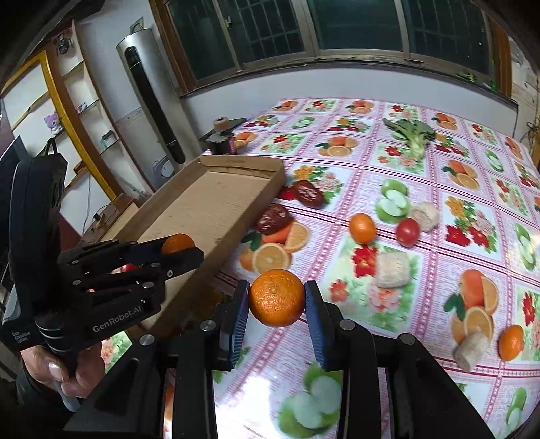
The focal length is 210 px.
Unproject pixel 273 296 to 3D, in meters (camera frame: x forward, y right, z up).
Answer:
(0.106, -0.001, -0.034)

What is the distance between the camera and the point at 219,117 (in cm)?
169.6

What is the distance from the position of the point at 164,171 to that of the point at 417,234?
2.411 m

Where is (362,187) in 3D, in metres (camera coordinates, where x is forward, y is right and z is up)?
(0.273, 0.124, 0.064)

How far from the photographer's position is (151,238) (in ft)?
0.988

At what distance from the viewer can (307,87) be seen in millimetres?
1140

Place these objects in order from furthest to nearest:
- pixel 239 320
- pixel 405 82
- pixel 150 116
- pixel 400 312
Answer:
pixel 150 116 > pixel 405 82 > pixel 400 312 > pixel 239 320

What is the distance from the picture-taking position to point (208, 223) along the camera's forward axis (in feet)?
0.958

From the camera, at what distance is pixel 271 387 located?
0.141m

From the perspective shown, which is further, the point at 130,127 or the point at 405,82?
the point at 130,127

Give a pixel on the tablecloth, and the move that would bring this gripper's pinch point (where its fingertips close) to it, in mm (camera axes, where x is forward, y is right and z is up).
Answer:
[421,277], offset (41, 148, -10)

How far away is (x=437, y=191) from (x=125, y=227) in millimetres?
503

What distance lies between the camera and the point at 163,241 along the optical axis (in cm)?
17.2

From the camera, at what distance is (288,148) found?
1.307 ft

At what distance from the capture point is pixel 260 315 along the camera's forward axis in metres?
0.107

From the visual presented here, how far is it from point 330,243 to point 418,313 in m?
0.122

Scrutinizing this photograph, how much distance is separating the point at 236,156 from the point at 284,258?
208mm

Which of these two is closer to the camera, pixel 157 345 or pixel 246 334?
pixel 157 345
